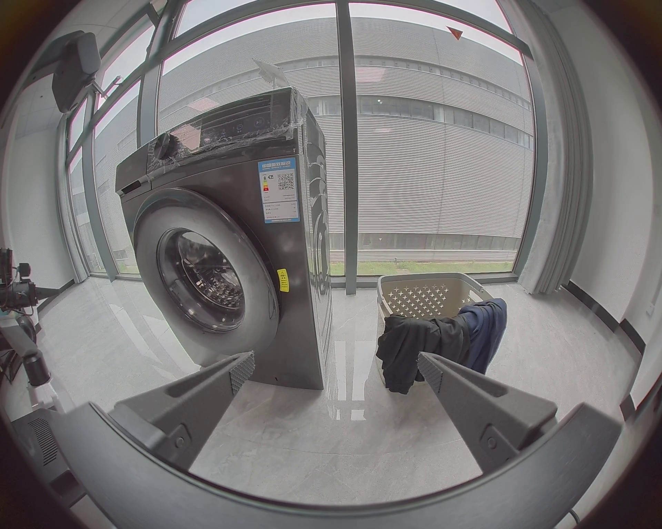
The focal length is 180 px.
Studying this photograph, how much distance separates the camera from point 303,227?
1.031 feet

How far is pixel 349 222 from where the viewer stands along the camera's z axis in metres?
0.932

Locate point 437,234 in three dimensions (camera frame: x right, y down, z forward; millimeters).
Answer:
(707, -203, 1090)

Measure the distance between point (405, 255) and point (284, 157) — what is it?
1085 mm

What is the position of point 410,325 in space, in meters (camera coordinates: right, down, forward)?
(0.189, 0.146, 0.394)

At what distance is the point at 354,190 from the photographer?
86.0 centimetres

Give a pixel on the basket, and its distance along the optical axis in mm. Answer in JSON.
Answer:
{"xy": [430, 293], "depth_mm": 650}

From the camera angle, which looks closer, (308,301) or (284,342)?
(308,301)

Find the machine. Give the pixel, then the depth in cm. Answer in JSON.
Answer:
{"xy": [227, 240], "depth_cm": 29.8}

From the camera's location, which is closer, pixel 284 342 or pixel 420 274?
pixel 284 342

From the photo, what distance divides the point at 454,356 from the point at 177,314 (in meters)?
0.798

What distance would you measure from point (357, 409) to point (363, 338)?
33.7 cm

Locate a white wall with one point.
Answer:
[620, 207]

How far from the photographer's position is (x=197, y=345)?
0.531 m

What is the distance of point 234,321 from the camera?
441 mm

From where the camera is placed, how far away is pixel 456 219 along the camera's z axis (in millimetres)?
1035

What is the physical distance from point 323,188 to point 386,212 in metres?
0.635

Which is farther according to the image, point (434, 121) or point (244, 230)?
point (434, 121)

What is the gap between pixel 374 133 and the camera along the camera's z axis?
0.857 m

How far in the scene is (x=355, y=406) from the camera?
1.666 ft
